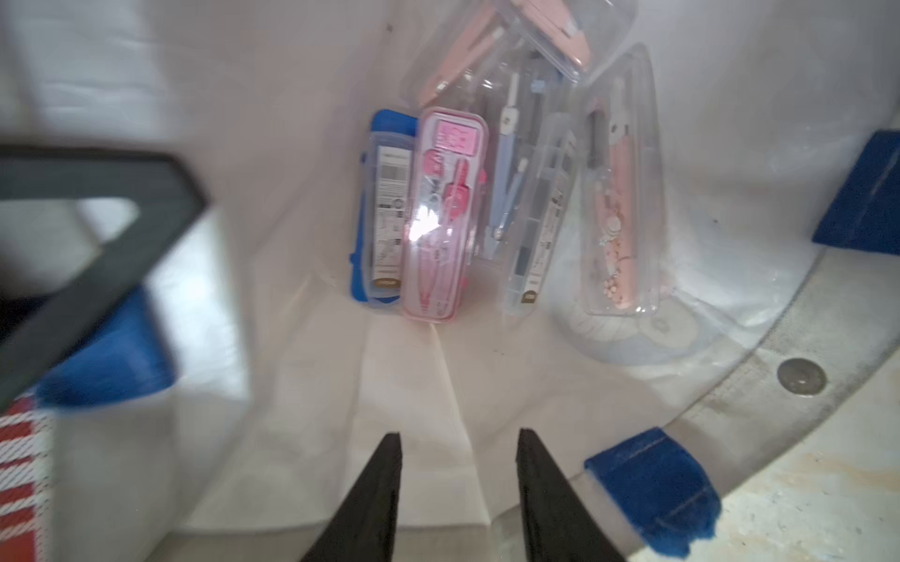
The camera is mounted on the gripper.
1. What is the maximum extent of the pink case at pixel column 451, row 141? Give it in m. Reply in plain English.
Roughly 0.147m at its longest.
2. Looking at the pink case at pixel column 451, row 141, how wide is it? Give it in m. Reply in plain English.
I'd say 0.049m.
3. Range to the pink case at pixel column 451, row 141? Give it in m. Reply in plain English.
I'd say 0.208m.
